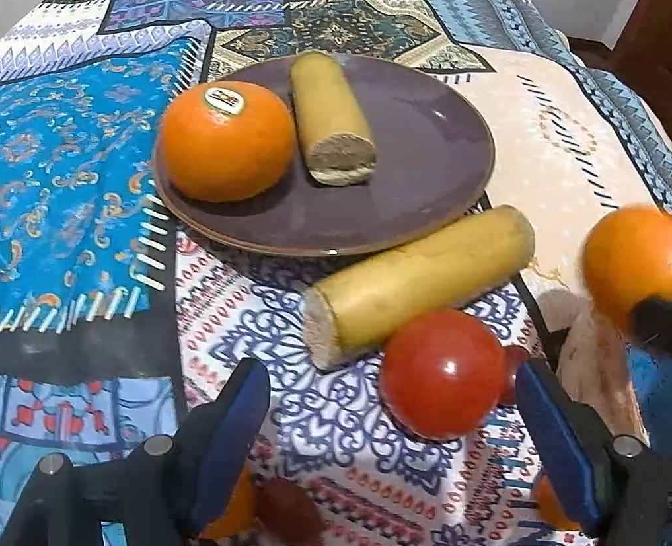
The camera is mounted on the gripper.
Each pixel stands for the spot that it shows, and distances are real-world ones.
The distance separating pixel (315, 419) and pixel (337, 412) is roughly 1 centimeter.
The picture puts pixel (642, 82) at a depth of 141 centimeters.
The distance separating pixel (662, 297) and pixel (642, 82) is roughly 213 centimeters.
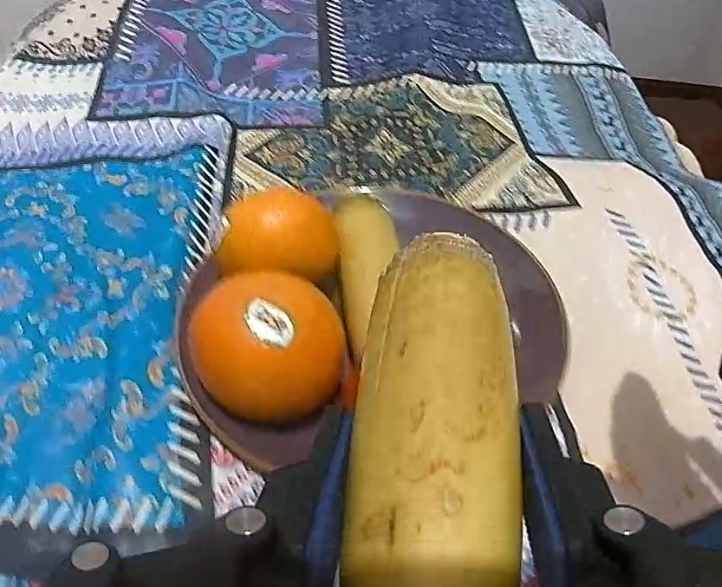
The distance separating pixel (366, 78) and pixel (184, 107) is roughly 16 centimeters.
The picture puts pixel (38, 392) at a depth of 22 centimeters.
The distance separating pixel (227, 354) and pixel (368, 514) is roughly 12 centimeters.
